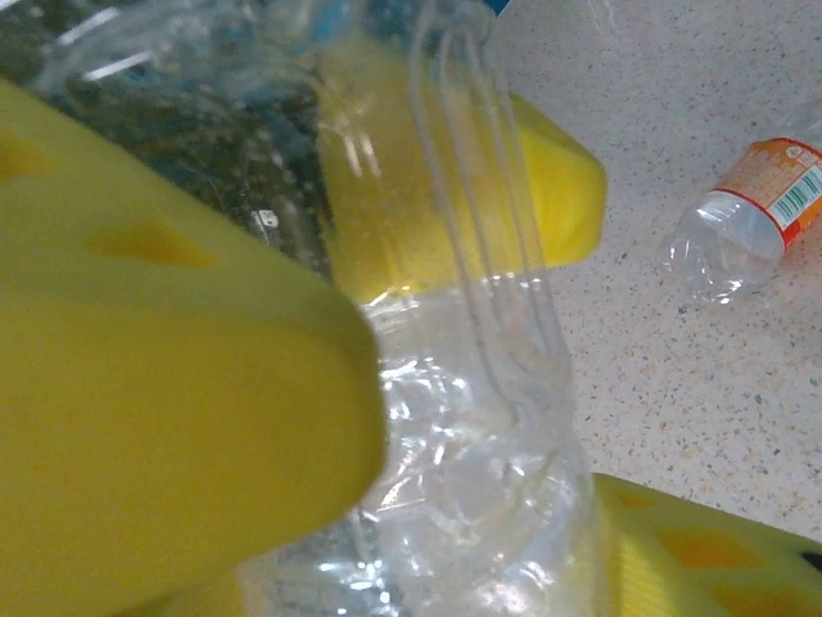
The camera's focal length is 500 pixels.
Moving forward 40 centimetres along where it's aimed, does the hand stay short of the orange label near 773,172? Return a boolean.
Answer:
False
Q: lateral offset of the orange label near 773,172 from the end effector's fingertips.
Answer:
19.1 centimetres to the right.
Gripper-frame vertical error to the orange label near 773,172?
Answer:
Around 2.2 centimetres up, I think.
